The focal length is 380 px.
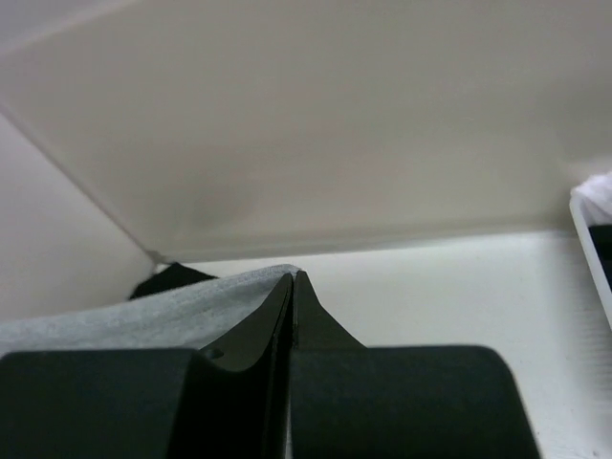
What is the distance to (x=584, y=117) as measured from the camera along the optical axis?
49.9 centimetres

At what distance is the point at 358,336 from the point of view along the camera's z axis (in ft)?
2.19

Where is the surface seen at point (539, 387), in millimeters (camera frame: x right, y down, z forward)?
(329, 219, 526)

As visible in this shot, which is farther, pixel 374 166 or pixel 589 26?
pixel 374 166

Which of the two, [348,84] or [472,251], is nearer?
[348,84]

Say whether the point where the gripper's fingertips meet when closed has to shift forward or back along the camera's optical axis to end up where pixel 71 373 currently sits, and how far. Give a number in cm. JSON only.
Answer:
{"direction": "back", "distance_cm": 11.6}

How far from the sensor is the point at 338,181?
680 millimetres

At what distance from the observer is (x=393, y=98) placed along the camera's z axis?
1.738 feet

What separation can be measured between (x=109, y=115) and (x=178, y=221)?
29.0 cm

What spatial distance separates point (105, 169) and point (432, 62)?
661mm

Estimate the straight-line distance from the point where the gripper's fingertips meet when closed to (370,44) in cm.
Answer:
42.6

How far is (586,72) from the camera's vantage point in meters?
0.45

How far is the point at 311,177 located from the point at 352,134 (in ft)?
0.41

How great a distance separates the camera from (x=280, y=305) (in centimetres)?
10.8

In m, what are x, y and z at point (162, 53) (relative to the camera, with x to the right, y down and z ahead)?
(-0.212, -0.262, 0.542)

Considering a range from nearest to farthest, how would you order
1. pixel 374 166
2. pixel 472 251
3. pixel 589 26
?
1. pixel 589 26
2. pixel 374 166
3. pixel 472 251

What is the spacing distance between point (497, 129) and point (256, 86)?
0.36 meters

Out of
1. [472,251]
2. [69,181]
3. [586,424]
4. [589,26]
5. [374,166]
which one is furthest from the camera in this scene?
[69,181]

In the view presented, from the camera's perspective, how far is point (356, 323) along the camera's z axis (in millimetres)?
686

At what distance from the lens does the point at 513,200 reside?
2.093 ft

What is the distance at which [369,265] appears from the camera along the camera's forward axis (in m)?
0.76

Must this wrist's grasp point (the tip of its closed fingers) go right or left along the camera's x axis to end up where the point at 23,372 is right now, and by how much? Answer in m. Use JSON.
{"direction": "left", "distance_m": 0.020}

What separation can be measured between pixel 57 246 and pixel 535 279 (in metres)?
0.94

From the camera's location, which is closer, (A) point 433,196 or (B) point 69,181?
(A) point 433,196

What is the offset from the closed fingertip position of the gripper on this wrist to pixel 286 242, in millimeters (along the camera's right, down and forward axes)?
(-44, 2, 715)

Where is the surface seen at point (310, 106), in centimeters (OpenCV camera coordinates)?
(0.4, -19.1, 56.7)

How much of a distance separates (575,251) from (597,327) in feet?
0.46
